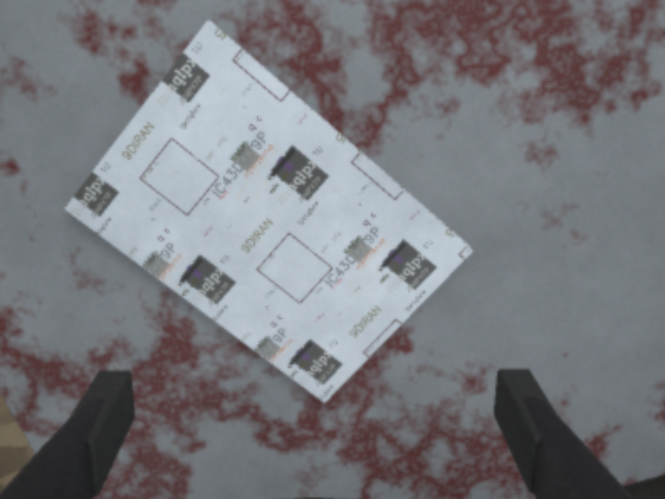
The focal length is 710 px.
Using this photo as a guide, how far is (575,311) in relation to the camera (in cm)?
46.7

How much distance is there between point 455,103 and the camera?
422mm

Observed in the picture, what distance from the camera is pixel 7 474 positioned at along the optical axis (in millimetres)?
1591

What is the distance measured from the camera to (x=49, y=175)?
43.0cm

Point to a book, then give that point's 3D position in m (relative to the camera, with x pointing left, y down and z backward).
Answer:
(266, 217), at (0.040, -0.019, -0.432)

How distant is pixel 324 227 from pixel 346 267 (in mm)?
30

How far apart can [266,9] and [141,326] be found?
21.4cm

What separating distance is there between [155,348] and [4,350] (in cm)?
10.0

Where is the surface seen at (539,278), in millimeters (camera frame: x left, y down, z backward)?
(-134, 18, -459)

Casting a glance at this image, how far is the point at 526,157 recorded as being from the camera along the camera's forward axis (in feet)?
1.421

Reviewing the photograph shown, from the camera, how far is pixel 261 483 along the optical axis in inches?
19.87

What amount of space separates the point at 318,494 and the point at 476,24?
1.098 feet

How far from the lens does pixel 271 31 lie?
406mm

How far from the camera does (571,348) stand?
476 mm

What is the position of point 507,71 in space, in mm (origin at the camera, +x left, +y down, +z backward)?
(-102, -104, -417)
